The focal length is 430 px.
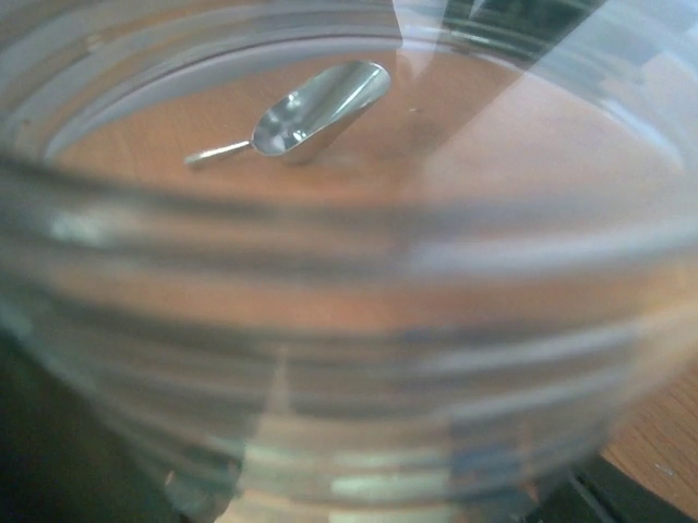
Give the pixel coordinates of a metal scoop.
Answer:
(315, 109)

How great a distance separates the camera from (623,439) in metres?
0.169

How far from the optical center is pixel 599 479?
0.059 m

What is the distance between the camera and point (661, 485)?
0.509 ft

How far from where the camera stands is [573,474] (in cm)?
6.0

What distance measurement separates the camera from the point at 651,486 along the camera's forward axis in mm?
156

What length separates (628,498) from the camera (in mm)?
55

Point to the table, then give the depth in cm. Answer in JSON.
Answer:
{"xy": [660, 430], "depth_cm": 16.9}

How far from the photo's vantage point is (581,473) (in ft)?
0.204

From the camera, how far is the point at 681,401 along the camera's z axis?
17.6cm
